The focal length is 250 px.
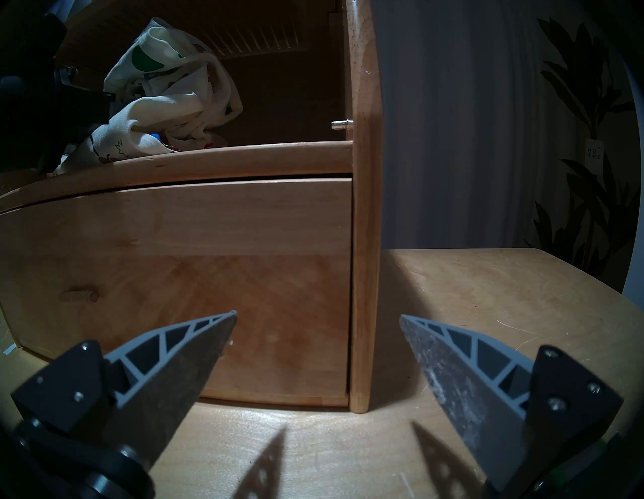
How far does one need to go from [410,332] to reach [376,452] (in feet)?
0.314

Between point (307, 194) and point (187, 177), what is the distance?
62 mm

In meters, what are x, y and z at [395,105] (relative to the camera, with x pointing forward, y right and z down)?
(0.855, 0.285, -0.523)

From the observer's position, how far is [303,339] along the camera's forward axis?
0.145 metres

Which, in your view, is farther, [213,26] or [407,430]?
[213,26]

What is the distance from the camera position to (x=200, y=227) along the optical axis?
0.124m

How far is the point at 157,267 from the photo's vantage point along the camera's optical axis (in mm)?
133

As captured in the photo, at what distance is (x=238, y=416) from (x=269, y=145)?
0.176 meters

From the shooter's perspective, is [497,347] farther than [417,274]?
No

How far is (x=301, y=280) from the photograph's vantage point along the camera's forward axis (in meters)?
0.132

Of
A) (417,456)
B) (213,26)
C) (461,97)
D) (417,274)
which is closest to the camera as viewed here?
(417,456)

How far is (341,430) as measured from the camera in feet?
0.486

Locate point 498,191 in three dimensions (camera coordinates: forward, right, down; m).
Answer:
(0.918, 0.734, -0.228)

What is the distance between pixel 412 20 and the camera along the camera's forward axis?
76.6 centimetres

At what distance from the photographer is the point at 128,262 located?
132 mm

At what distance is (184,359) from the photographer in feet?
0.232

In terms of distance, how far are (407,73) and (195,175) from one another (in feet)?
3.302
